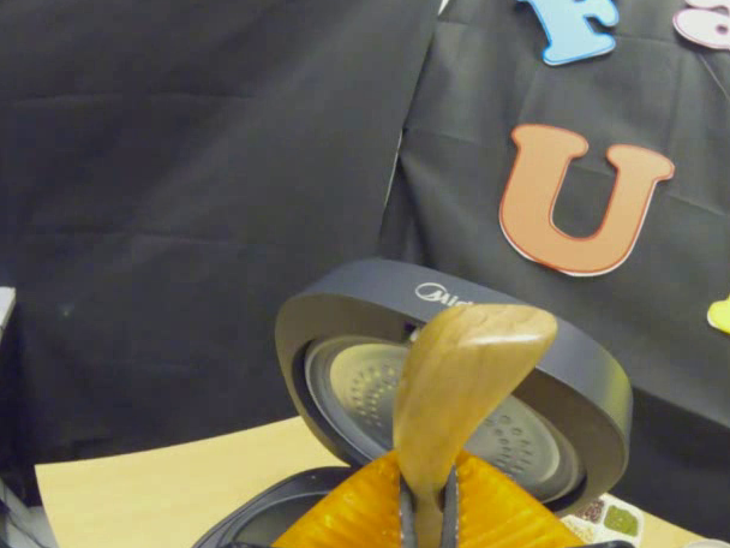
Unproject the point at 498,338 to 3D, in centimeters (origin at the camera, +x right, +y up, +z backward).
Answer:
(3.1, -1.7, -8.6)

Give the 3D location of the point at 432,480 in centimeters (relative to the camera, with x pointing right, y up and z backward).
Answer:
(1.9, -7.2, -10.4)

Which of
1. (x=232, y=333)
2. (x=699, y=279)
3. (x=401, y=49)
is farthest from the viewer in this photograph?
(x=232, y=333)

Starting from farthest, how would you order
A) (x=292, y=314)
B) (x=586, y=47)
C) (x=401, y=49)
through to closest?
(x=401, y=49), (x=586, y=47), (x=292, y=314)

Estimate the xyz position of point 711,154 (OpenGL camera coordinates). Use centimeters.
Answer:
(64.4, 28.5, -48.8)

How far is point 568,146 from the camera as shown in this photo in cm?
70.1

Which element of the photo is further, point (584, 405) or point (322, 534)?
point (584, 405)

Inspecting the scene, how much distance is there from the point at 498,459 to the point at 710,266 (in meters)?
0.639

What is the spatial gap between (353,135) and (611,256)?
679mm

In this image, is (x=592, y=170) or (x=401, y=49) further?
(x=401, y=49)

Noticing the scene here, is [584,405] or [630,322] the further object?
[630,322]

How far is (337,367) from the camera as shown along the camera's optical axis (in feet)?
0.816

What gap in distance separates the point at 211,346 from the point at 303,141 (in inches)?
27.45

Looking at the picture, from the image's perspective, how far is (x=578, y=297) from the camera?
2.247 ft

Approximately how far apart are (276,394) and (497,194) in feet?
3.065

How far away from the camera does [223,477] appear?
0.445 meters

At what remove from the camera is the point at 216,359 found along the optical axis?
1101 millimetres

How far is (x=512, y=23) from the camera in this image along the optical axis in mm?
760

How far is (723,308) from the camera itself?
48.2cm

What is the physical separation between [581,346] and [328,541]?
0.128 metres

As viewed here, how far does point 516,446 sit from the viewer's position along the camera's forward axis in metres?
0.196

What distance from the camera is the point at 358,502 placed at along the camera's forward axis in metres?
0.096

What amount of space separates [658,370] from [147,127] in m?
1.340
